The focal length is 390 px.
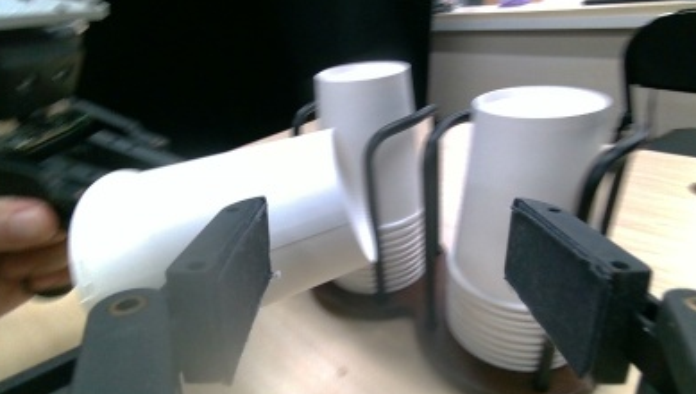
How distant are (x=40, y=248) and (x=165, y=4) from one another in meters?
1.154

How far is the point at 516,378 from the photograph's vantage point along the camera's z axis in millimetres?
193

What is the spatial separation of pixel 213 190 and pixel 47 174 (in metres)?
0.086

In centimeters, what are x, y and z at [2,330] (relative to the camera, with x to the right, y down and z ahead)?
(-24.9, 9.6, 28.4)

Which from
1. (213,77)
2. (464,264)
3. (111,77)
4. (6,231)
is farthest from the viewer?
(213,77)

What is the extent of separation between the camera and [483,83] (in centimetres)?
162.5

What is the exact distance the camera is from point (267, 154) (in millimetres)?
136

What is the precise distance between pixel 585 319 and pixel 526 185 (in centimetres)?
10.1

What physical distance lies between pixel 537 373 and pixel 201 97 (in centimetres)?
125.9

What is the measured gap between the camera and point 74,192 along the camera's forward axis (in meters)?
0.159

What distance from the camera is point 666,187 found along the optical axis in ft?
1.219

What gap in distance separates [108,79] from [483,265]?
3.907 ft

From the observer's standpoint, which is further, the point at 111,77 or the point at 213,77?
the point at 213,77

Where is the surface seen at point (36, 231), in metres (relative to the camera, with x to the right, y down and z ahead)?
(-0.122, 0.014, 0.154)

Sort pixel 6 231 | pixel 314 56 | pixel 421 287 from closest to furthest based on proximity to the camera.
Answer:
1. pixel 6 231
2. pixel 421 287
3. pixel 314 56

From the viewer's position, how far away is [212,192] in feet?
0.419

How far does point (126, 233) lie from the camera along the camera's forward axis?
0.122 m

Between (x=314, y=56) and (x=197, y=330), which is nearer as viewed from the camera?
(x=197, y=330)

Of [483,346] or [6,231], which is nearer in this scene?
[6,231]

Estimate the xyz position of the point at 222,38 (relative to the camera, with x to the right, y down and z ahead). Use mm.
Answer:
(-399, -506, 1248)

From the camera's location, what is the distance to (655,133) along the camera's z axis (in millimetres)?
1254

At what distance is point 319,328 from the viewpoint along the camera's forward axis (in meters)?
0.254

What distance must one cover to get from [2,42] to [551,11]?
157.1cm
